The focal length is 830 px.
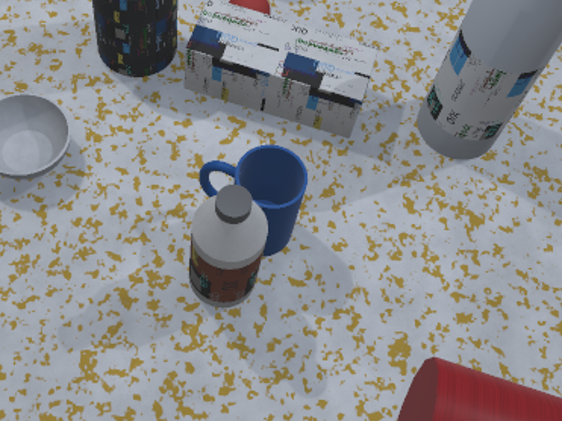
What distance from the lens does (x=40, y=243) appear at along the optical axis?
804 millimetres

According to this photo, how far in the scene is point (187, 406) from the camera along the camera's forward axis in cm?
74.9

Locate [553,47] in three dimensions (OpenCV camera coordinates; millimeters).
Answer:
(240, -143, 751)

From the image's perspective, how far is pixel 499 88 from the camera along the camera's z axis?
2.599 feet

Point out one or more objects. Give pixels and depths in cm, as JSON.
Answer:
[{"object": "mug", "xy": [267, 185], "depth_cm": 82.4}, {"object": "bottle", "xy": [226, 247], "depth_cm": 69.1}, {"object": "box", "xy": [279, 67], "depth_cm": 84.8}]

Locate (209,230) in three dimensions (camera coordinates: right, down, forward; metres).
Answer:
(-0.060, 0.017, 0.690)

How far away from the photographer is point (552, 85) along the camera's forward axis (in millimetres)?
969

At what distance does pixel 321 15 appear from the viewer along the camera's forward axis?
976 millimetres

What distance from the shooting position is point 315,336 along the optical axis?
31.32 inches

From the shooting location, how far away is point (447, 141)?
0.885 metres

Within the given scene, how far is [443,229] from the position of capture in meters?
0.866
